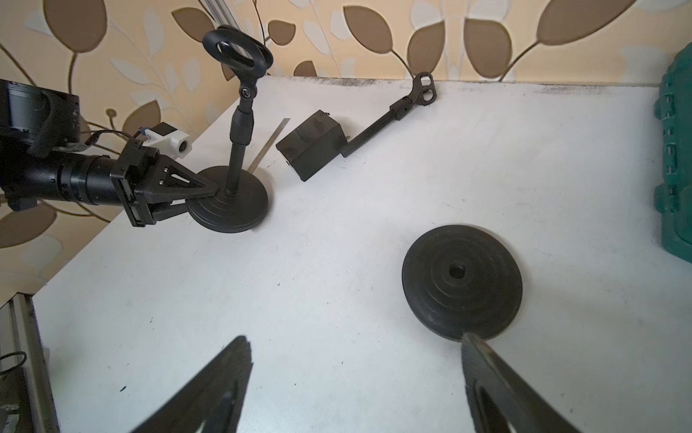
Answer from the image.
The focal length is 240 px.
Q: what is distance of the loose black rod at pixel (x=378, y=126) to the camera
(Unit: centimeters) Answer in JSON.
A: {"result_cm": 41.0}
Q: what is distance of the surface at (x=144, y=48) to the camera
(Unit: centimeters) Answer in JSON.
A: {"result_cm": 54.6}
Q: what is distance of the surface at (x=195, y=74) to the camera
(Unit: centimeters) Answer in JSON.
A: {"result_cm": 63.6}
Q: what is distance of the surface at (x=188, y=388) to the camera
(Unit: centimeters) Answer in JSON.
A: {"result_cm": 6.9}
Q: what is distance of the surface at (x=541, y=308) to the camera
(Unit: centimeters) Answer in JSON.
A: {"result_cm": 21.8}
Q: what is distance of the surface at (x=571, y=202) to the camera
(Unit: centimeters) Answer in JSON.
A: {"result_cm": 25.8}
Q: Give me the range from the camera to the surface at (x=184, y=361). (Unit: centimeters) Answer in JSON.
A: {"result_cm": 30.3}
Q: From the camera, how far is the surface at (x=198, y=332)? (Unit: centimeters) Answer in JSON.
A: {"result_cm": 31.7}
